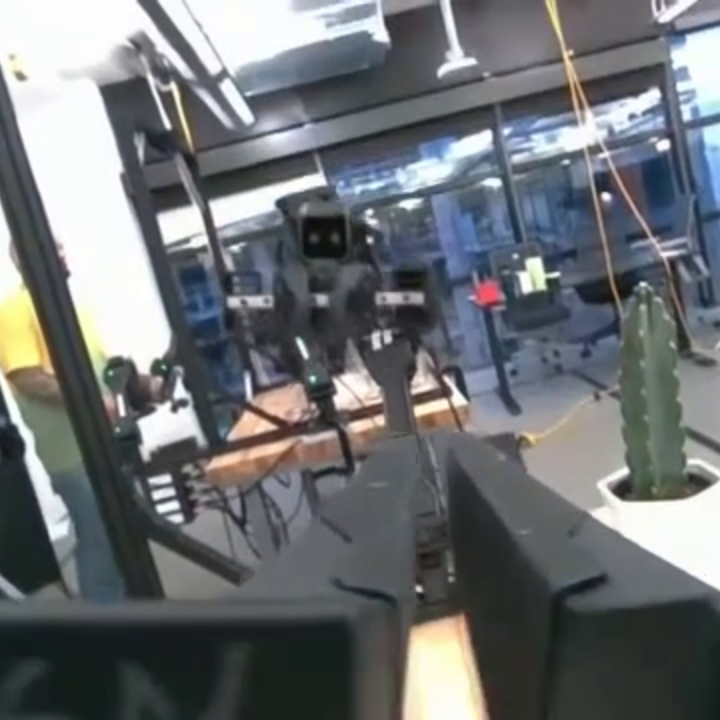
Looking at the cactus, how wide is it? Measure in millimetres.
60 mm
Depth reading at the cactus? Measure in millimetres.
690 mm
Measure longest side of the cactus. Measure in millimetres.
242 mm
